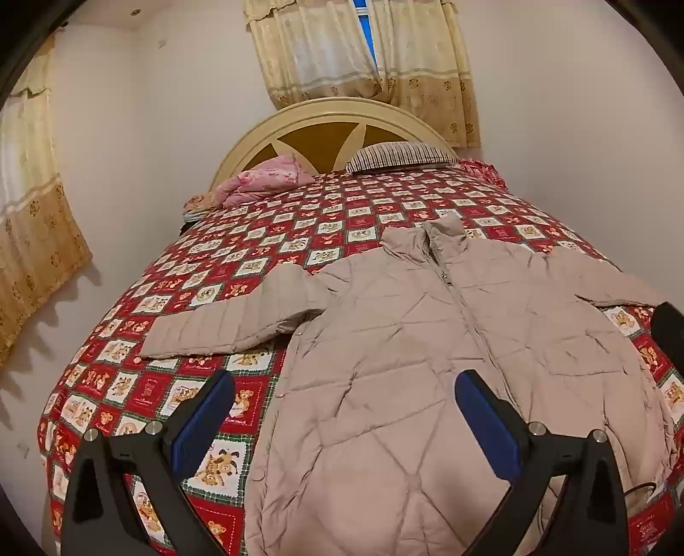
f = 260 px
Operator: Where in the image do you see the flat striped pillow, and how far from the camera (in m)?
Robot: column 398, row 155, 1.30 meters
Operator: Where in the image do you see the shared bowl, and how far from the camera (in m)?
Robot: No shared bowl in view.
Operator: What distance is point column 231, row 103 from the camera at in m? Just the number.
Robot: 1.37
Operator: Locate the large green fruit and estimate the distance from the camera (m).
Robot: Large green fruit not visible.
